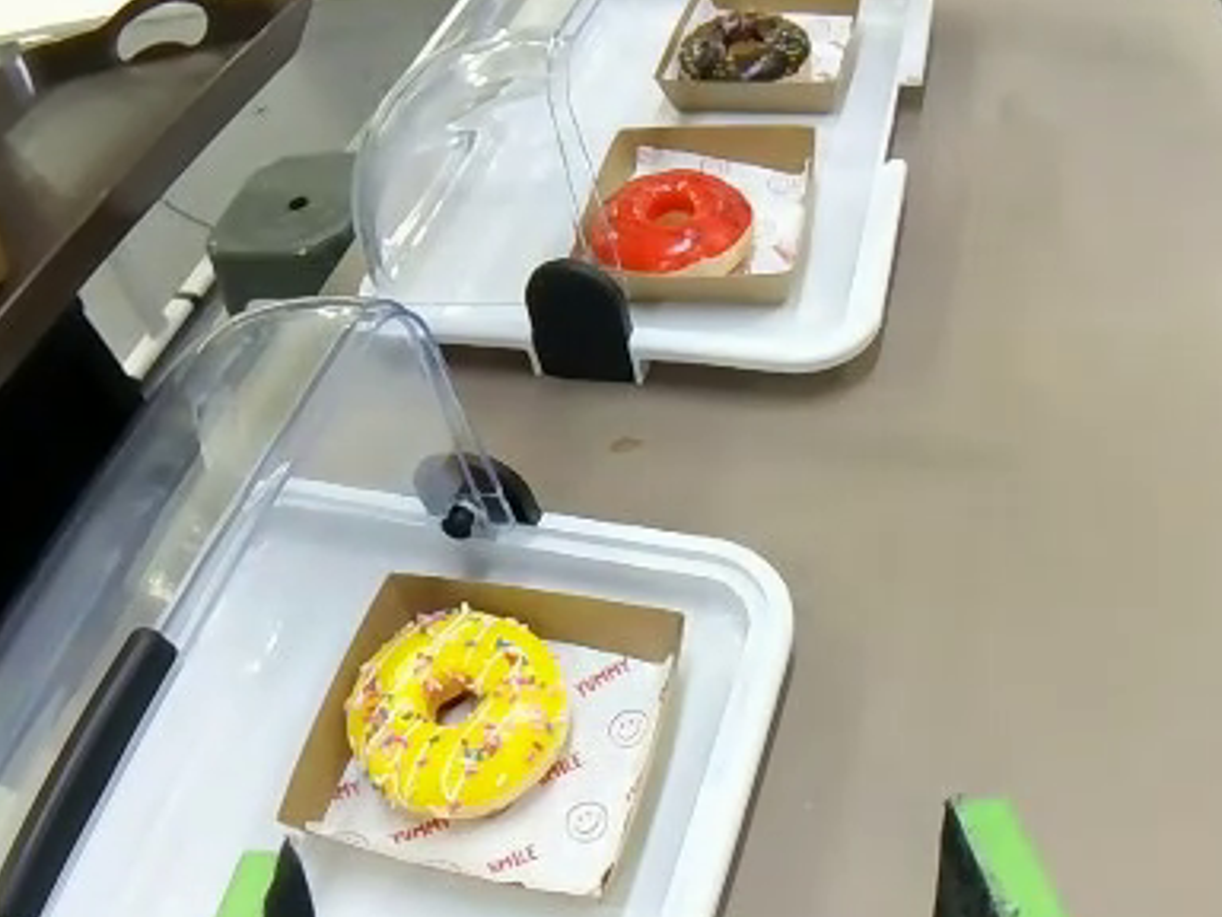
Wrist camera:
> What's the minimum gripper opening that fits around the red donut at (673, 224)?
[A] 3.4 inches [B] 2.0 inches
[A]
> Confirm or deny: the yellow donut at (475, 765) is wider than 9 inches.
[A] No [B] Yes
[A]
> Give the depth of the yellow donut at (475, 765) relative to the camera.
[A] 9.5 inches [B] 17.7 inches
[B]
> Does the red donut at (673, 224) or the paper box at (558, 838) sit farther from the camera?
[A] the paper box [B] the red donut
[B]
